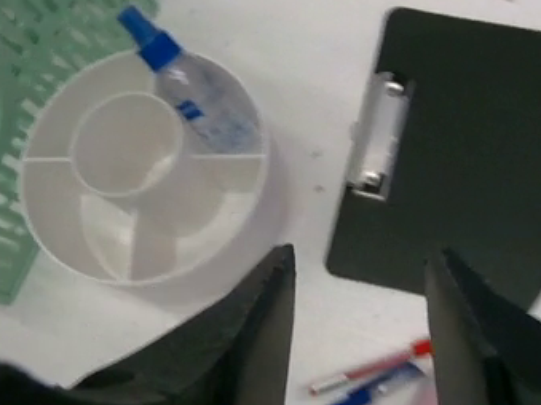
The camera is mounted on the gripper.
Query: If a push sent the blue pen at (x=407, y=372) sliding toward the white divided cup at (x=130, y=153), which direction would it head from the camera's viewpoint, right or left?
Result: left
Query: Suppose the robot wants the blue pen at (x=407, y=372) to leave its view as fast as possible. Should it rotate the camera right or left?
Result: left
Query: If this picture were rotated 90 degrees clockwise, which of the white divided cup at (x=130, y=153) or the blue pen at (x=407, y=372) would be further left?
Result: the blue pen
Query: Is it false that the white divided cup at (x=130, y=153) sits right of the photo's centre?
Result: yes
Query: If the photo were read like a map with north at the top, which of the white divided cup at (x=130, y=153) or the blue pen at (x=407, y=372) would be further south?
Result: the blue pen
